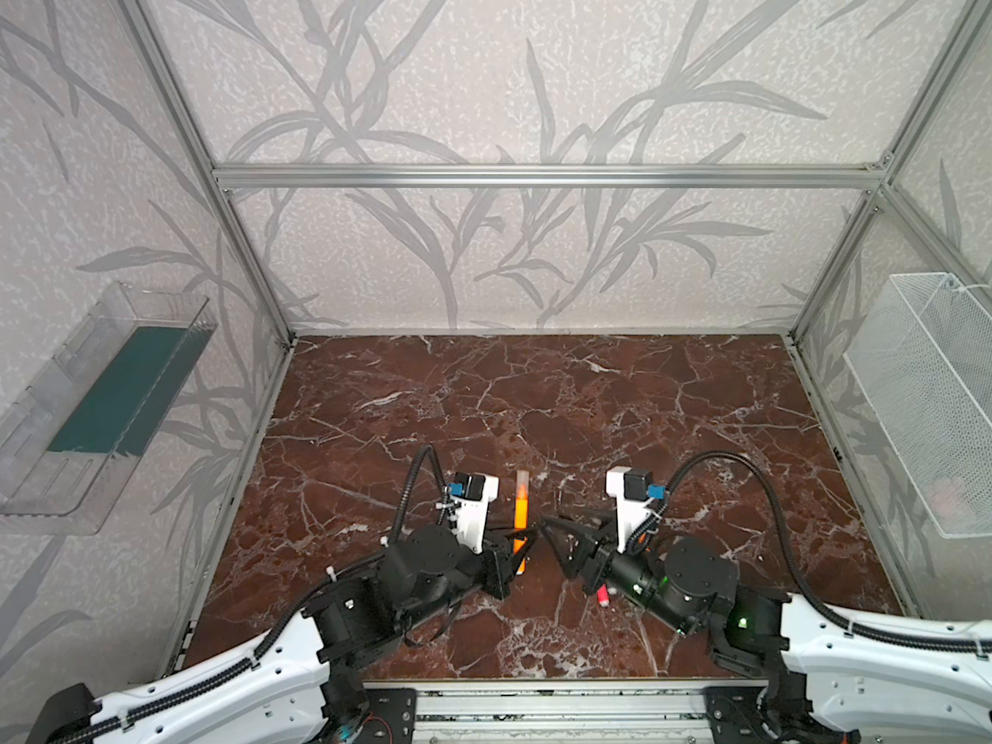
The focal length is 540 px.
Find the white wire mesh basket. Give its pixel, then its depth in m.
(974, 456), 0.785 m
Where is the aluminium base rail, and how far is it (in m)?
(662, 717), 0.766 m
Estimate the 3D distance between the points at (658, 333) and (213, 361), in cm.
93.1
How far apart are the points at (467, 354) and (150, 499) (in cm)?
63.0
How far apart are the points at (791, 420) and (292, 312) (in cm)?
109.9
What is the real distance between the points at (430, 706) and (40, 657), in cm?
47.9
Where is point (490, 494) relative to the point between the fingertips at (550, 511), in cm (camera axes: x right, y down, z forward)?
-7.5, -2.8, -3.1
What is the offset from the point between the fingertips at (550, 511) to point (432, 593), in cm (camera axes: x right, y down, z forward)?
-13.0, 5.6, -12.3
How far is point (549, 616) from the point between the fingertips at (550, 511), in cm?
25.8
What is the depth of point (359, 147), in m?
0.95
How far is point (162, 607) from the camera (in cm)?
86.1
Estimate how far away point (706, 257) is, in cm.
113.8
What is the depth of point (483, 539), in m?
0.64
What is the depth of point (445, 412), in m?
1.10
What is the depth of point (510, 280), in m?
1.18
